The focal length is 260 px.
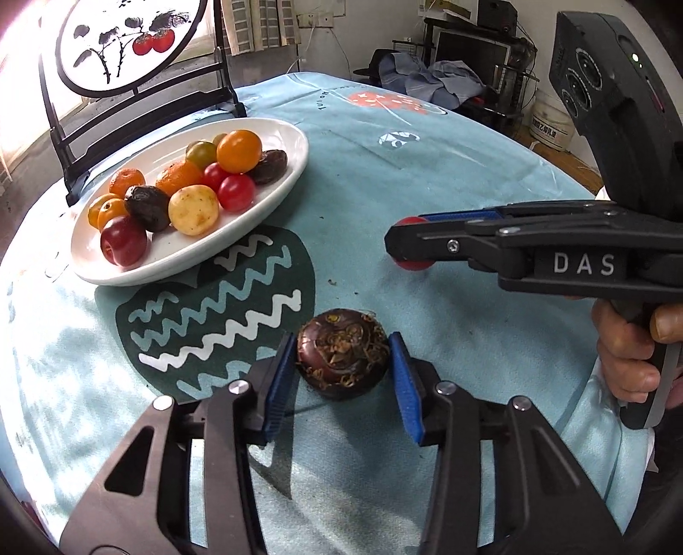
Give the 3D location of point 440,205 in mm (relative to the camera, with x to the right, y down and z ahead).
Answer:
(84, -56, 208)

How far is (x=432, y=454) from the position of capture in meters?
0.10

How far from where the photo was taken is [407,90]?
0.86m

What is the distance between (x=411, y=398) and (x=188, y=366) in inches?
4.65

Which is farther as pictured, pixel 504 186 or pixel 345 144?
pixel 345 144

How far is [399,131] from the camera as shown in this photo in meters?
0.27

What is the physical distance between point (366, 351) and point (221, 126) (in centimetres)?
32.0

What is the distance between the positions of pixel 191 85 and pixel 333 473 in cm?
119.7

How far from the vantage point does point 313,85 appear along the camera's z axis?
46.8 centimetres

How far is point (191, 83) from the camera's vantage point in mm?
715

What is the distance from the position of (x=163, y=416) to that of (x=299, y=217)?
162 millimetres

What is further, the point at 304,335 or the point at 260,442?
the point at 304,335

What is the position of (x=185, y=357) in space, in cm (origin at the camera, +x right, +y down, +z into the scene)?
(-8.9, 5.0, 12.5)

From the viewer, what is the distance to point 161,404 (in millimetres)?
61

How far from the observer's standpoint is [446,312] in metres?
0.14

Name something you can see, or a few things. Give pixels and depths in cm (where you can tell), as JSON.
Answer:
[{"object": "bucket", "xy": [550, 123]}, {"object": "white oval plate", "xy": [277, 195], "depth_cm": 15.8}, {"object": "round painted panel", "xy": [124, 43]}]

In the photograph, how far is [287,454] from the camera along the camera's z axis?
9.7cm

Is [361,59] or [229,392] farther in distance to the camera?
[361,59]
